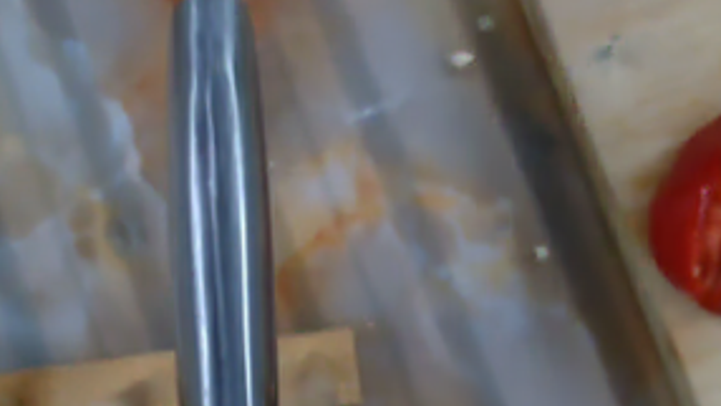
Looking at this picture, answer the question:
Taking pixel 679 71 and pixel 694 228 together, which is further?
pixel 679 71

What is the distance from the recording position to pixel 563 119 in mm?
346

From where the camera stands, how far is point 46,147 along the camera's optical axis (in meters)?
0.340

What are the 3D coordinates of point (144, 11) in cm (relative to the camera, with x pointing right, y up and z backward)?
(-6.6, 5.9, -34.6)

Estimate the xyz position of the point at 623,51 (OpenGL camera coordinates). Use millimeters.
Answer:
(74, 43, -331)

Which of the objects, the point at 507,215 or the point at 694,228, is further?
the point at 507,215

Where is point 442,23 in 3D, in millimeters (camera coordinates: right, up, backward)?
(25, 54, -348)

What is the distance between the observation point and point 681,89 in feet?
1.085

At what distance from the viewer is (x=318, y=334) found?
32.5 centimetres

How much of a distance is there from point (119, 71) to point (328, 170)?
0.071 meters

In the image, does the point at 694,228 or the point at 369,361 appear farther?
the point at 369,361

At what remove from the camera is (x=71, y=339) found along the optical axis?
334 millimetres

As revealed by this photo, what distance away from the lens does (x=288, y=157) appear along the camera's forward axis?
13.46 inches

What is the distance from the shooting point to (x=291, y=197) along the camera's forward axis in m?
0.341

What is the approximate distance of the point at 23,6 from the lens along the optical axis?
34.5 cm

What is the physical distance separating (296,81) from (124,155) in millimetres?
57

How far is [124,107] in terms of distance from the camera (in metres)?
0.342

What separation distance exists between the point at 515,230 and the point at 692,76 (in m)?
0.065

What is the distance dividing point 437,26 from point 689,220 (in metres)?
0.094

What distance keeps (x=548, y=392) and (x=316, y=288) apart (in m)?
0.073
